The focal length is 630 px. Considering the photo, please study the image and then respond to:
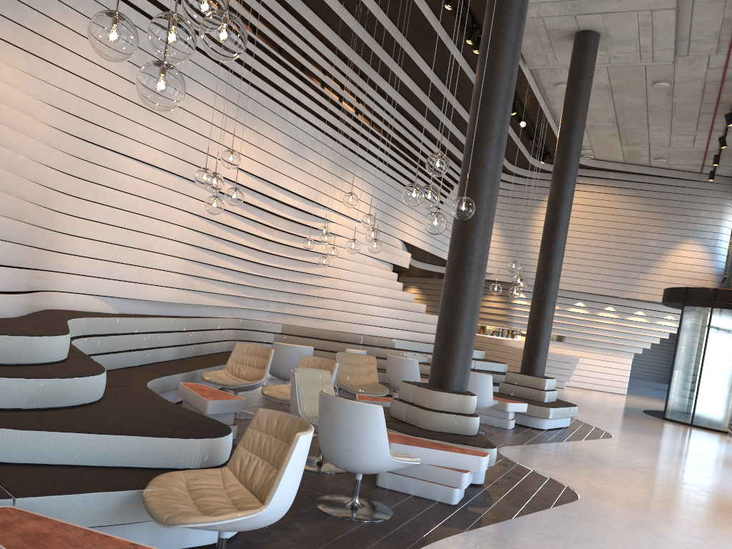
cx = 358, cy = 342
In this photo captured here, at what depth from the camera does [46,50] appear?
545 cm

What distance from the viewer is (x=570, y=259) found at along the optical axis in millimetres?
17206

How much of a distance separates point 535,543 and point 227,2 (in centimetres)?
348

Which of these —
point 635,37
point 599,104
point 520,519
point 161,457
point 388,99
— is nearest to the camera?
point 161,457

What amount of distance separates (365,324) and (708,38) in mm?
6894

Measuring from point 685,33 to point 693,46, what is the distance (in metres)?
0.47

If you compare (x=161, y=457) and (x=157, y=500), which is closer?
(x=157, y=500)

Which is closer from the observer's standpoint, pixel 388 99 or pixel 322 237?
pixel 322 237

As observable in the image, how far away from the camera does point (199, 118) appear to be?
7.24 m

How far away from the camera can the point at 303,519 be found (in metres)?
3.89

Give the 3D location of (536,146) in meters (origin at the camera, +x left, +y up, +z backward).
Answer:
(-4.19, 4.63, -14.86)

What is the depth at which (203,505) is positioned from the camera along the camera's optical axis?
2.83m

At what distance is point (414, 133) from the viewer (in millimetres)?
12885

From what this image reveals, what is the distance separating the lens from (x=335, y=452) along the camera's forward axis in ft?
13.1

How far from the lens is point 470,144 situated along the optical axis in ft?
18.9

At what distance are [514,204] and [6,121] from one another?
47.6 feet

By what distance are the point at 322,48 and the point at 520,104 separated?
5.46 meters

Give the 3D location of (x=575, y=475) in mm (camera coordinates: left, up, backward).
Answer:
(-2172, -1331, -6306)

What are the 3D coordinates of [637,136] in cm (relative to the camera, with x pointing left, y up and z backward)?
(-634, 468, -1434)

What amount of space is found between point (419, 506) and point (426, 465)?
1.15 ft

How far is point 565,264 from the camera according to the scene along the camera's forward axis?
17.2 metres

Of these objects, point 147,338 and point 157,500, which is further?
point 147,338

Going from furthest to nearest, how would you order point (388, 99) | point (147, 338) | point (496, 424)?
1. point (388, 99)
2. point (496, 424)
3. point (147, 338)
